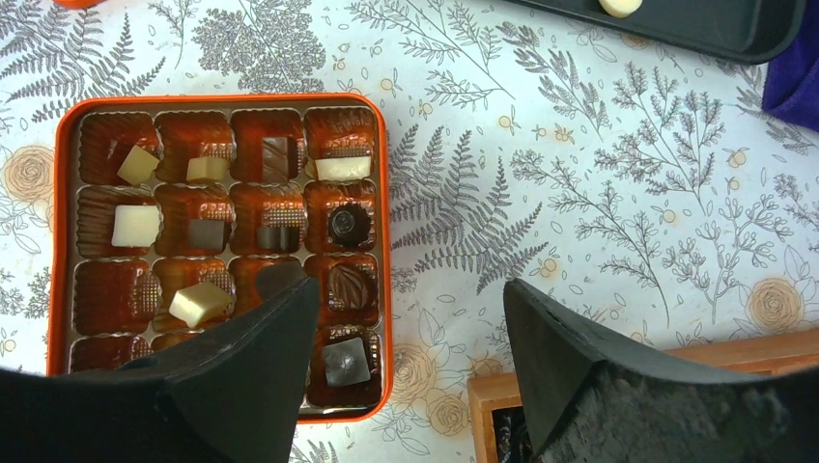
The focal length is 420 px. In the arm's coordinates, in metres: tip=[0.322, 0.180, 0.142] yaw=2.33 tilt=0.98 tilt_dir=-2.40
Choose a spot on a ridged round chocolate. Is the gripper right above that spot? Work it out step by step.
Ridged round chocolate: at (348, 282)
Spot straight below the gripper: (407, 285)
Gap right in the picture ≈ -0.039 m
Gap up in the picture ≈ 0.003 m
Picture right, in the arm's axes = (cos(yaw), sin(yaw)) = (cos(2.33), sin(2.33)) = (-0.688, 0.725)
Picture up, in the arm's axes = (-sin(yaw), cos(yaw)) = (-0.725, -0.688)
Move = gap right * picture right + gap up * picture up = -0.039 * (-0.688, 0.725) + 0.003 * (-0.725, -0.688) = (0.025, -0.030) m
New position = tip + move = (0.322, 0.180) + (0.025, -0.030) = (0.347, 0.150) m
Distance to move = sqrt(0.025^2 + (-0.030)^2) = 0.039 m
Lined up (within 0.02 m)? 0.039 >= 0.02, so no
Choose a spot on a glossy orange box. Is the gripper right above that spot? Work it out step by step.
Glossy orange box: at (115, 284)
Spot straight below the gripper: (407, 285)
Gap right in the picture ≈ -0.179 m
Gap up in the picture ≈ 0.002 m
Picture right, in the arm's axes = (cos(yaw), sin(yaw)) = (cos(2.33), sin(2.33)) = (-0.688, 0.725)
Picture up, in the arm's axes = (-sin(yaw), cos(yaw)) = (-0.725, -0.688)
Move = gap right * picture right + gap up * picture up = -0.179 * (-0.688, 0.725) + 0.002 * (-0.725, -0.688) = (0.122, -0.131) m
New position = tip + move = (0.322, 0.180) + (0.122, -0.131) = (0.444, 0.049) m
Distance to move = sqrt(0.122^2 + (-0.131)^2) = 0.179 m
Lined up (within 0.02 m)? 0.179 >= 0.02, so no
